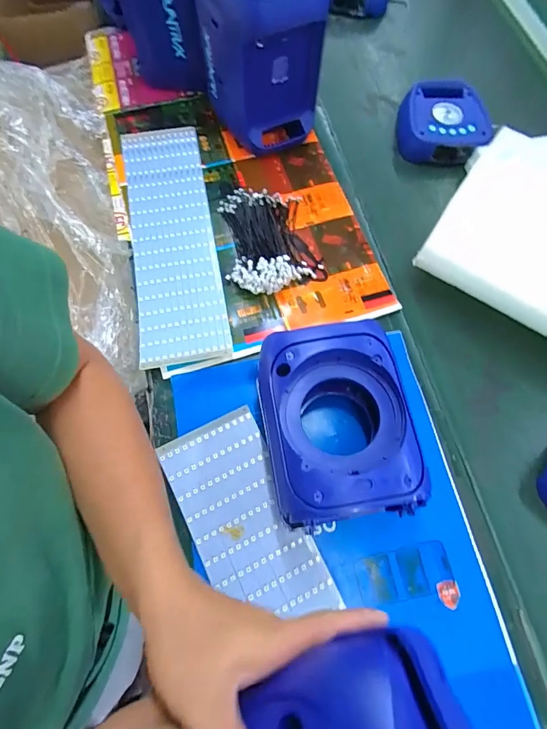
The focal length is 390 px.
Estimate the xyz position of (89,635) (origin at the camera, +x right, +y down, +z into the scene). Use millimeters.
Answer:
(-145, 214, 309)

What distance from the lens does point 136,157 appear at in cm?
67.3

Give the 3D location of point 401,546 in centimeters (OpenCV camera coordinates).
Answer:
(16.0, 22.6, 48.7)

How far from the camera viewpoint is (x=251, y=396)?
21.45 inches

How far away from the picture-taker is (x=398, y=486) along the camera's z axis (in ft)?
1.34

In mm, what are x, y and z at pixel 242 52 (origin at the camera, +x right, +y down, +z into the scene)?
(-43, -434, 544)

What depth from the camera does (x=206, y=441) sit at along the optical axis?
20.10 inches

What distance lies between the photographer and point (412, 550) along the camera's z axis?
485 mm

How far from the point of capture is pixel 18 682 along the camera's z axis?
0.821 ft

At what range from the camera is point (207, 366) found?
556 mm

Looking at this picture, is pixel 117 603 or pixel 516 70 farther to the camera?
pixel 516 70

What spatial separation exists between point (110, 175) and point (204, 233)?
0.20 m

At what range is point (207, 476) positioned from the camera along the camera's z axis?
503 mm

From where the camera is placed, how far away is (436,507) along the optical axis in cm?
49.4

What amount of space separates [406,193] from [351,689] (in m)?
0.77

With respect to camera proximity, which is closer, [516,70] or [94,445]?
[94,445]

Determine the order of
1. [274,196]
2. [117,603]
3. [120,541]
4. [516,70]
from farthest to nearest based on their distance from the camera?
[516,70], [274,196], [117,603], [120,541]

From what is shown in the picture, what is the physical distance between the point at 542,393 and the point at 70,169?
1.18m

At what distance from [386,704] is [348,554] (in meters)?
0.31

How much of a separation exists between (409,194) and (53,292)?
0.68m

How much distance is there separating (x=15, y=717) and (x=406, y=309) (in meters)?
0.65

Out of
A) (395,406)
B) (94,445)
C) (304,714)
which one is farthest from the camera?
(395,406)

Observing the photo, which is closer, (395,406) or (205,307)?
(395,406)
